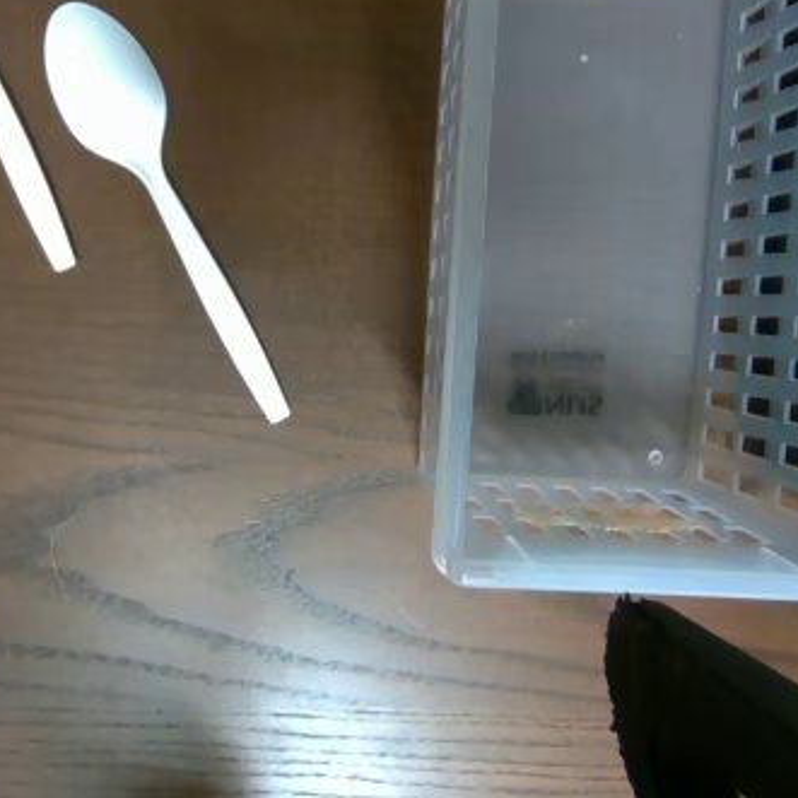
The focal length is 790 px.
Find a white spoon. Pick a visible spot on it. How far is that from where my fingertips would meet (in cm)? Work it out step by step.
Where the fingertips would meet: pixel (278, 642), depth ≈ 9.5 cm
White spoon: pixel (104, 85), depth ≈ 28.0 cm
Ahead = object depth − fingertip depth = 28.0 − 9.5 = 18.5 cm
Right of the fingertips ≈ -6.4 cm
Down from the fingertips ≈ -13.4 cm
Total distance = √(ahead² + right² + down²) = √(18.5² + (-6.4)² + (-13.4)²) = 23.7 cm
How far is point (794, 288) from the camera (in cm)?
24.6
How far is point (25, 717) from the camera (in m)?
0.297
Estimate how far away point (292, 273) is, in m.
0.289
